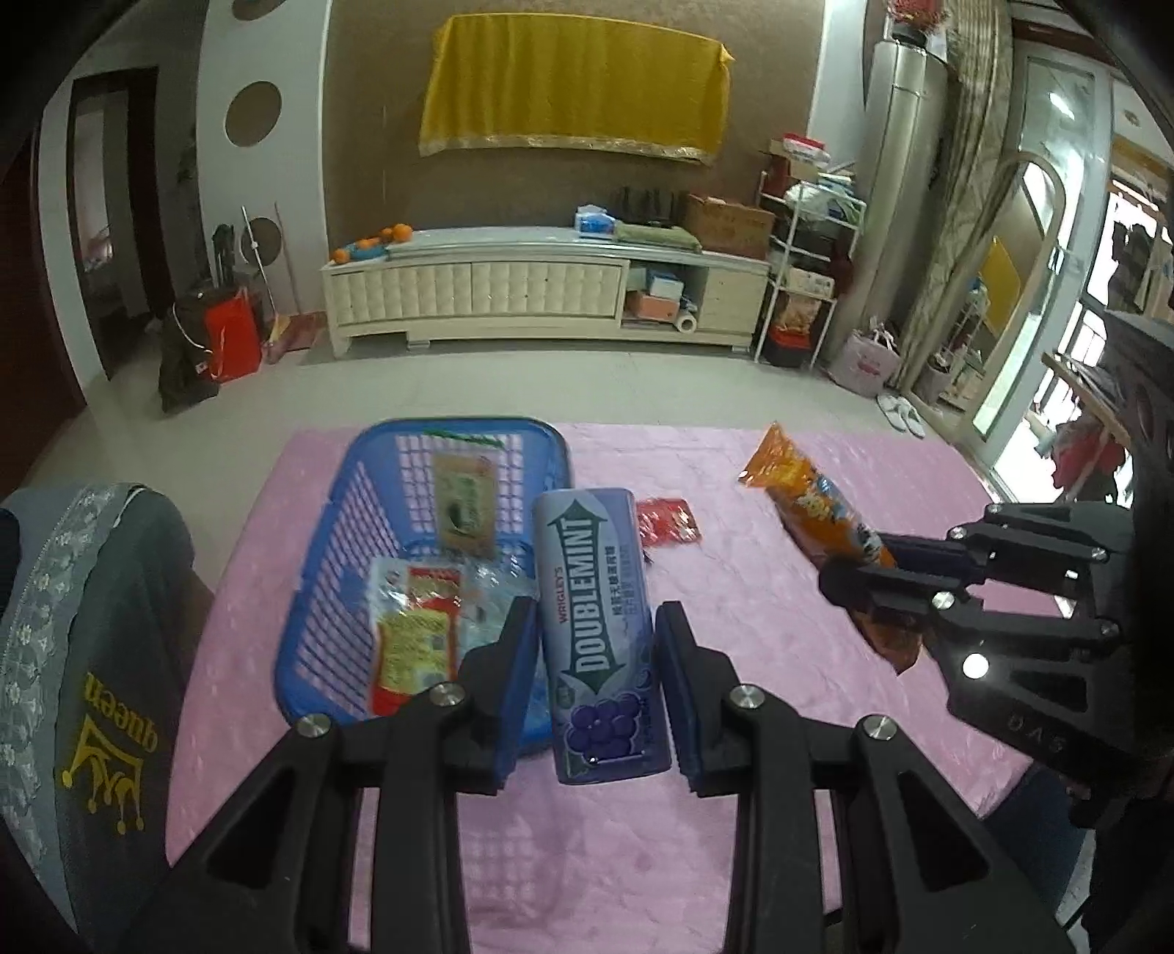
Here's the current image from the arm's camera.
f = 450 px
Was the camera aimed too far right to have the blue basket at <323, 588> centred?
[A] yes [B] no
A
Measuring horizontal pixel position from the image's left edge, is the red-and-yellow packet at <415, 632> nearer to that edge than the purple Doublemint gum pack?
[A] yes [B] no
A
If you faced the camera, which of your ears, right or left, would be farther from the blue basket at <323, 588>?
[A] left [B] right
A
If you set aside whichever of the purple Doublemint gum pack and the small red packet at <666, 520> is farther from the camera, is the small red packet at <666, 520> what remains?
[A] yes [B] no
B
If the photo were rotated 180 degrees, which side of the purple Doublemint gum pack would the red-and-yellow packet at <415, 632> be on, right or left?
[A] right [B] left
A
